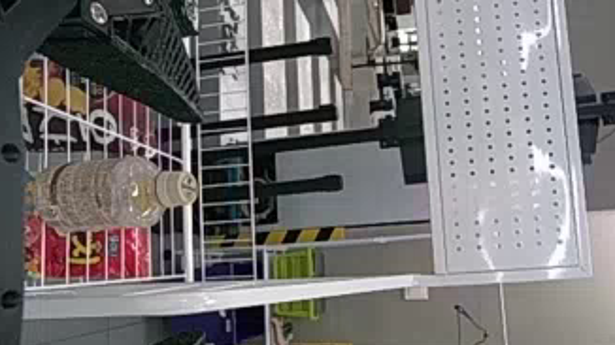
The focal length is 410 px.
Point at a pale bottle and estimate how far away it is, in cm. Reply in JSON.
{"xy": [110, 193], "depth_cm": 32.5}
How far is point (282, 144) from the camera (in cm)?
149.2
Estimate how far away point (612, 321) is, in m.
1.810
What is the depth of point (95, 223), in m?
0.337
